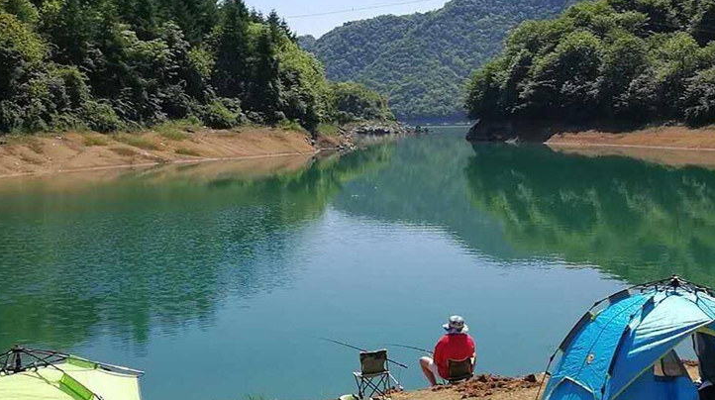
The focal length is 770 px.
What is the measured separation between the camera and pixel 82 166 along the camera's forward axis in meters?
48.6

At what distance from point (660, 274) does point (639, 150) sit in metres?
46.3

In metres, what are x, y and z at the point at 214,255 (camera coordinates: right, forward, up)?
(-4.09, 22.22, -1.60)

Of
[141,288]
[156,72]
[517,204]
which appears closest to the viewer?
[141,288]

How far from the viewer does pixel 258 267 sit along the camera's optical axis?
819 inches

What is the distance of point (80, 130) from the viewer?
2085 inches

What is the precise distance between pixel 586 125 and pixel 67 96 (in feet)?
149

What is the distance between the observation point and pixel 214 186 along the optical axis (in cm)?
4129

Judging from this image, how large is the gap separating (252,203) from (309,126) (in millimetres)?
45003

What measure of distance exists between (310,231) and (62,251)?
28.5 feet

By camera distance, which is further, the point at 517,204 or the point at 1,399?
the point at 517,204

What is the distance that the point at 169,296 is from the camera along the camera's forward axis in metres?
17.3

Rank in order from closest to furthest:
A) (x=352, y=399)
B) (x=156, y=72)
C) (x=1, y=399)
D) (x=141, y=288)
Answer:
(x=1, y=399) < (x=352, y=399) < (x=141, y=288) < (x=156, y=72)

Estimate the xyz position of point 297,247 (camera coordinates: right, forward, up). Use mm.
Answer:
(-1884, 24425, -1485)

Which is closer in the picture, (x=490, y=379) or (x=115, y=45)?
(x=490, y=379)

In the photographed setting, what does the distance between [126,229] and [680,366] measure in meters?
22.1

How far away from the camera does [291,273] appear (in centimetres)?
2027

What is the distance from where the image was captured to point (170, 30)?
67608 millimetres

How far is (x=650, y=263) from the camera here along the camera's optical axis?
64.9 feet

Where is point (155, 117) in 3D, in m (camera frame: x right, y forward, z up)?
(-15.75, 61.21, 6.45)

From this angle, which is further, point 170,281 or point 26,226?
point 26,226

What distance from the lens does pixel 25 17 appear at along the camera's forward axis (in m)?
55.8

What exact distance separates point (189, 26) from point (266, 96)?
31.4ft
